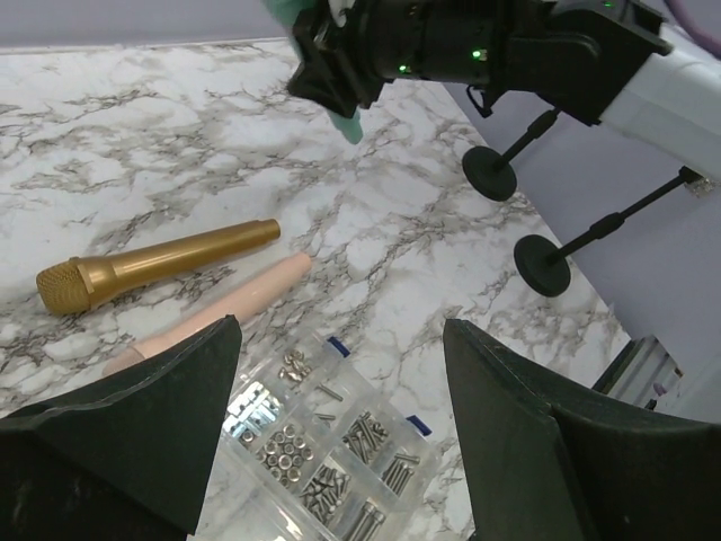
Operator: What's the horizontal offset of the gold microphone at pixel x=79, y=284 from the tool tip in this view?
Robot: The side offset from the fingertips to the gold microphone works out to 23.1 centimeters left.
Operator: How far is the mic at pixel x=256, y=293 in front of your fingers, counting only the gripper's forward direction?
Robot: The approach depth from the fingertips to the mic at pixel x=256, y=293 is about 19.4 centimeters.
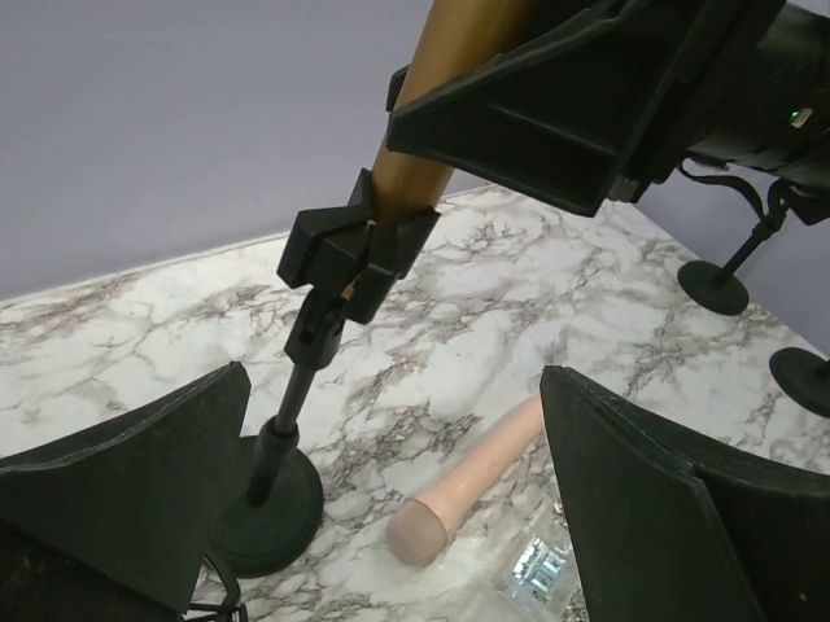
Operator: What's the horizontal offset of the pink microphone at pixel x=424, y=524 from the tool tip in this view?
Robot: The side offset from the fingertips to the pink microphone works out to 1.1 centimeters right.
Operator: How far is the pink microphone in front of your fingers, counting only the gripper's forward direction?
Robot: The approach depth from the fingertips to the pink microphone is about 4.7 centimeters.
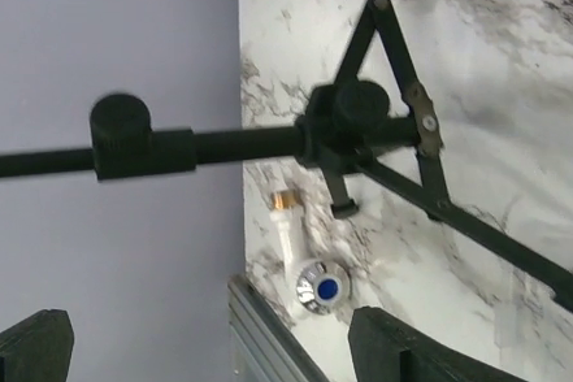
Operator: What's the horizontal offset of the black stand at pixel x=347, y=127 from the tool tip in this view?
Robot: The side offset from the fingertips to the black stand at pixel x=347, y=127 works out to 5.2 centimeters right.
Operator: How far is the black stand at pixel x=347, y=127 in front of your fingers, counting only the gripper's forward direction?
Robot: The approach depth from the fingertips to the black stand at pixel x=347, y=127 is about 8.3 centimeters.
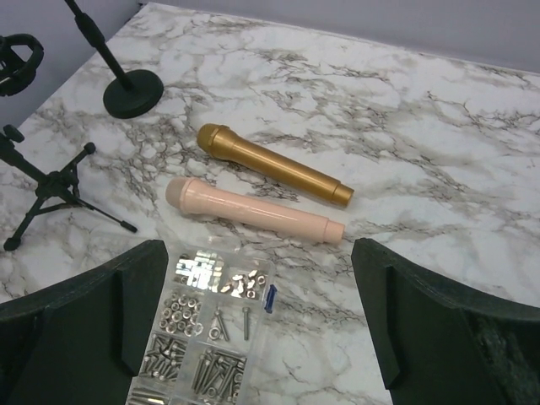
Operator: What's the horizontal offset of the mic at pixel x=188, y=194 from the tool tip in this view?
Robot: The side offset from the fingertips to the mic at pixel x=188, y=194 works out to 9.8 centimeters left.
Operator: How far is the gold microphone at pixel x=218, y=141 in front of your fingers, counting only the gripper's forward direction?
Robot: The approach depth from the fingertips to the gold microphone is about 27.8 centimeters.
